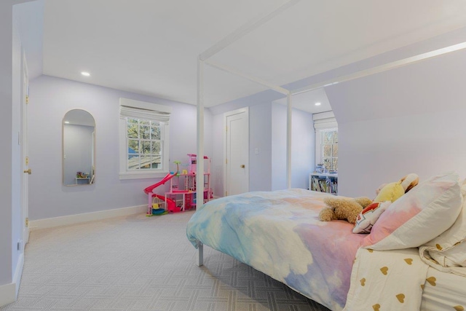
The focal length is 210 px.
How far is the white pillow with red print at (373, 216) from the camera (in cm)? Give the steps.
Edges: (352, 232), (391, 202)
Physical size ≈ 27.7 cm
Apparent size = √((391 - 352)² + (232 - 202)²) = 49 px
Depth = focal length × physical size / apparent size = 210 × 27.7 / 49 = 118.7 cm
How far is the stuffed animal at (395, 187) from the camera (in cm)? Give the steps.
Edges: (372, 201), (418, 181)
Physical size ≈ 35.2 cm
Apparent size = √((418 - 372)² + (201 - 181)²) = 50 px
Depth = focal length × physical size / apparent size = 210 × 35.2 / 50 = 147.8 cm
